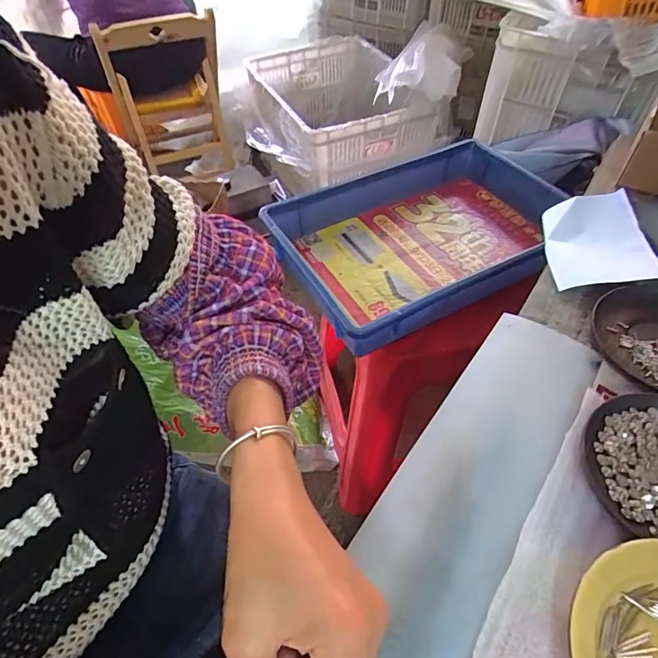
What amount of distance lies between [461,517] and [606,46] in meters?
1.038

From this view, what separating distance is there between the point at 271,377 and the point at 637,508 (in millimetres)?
258

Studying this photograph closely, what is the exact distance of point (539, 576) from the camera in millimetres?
276

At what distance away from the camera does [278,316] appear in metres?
0.314

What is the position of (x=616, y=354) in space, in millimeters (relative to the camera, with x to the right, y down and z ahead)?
(247, 22, 380)

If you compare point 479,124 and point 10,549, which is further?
point 479,124

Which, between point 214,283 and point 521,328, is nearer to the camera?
point 214,283

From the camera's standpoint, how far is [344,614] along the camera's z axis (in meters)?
0.188

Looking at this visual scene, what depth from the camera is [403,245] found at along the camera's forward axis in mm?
719

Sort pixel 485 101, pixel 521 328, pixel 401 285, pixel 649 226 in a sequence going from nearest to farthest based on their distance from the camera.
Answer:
pixel 521 328 → pixel 649 226 → pixel 401 285 → pixel 485 101

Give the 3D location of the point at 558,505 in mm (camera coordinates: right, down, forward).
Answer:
(156, 120, 301)

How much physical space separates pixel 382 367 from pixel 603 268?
291 mm

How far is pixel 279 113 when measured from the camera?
1.347m

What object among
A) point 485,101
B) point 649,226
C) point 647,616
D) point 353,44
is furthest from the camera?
point 353,44

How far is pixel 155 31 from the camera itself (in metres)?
1.201

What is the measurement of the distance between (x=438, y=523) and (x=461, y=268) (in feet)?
1.555

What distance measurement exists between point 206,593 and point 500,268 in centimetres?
50.6

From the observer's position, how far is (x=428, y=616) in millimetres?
265

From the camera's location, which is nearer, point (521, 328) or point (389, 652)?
point (389, 652)

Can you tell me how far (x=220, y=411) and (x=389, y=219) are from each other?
0.573m

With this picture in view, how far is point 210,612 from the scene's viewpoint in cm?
35.3

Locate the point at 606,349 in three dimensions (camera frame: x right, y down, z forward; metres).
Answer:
(0.242, 0.018, 0.385)

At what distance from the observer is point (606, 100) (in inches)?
36.94
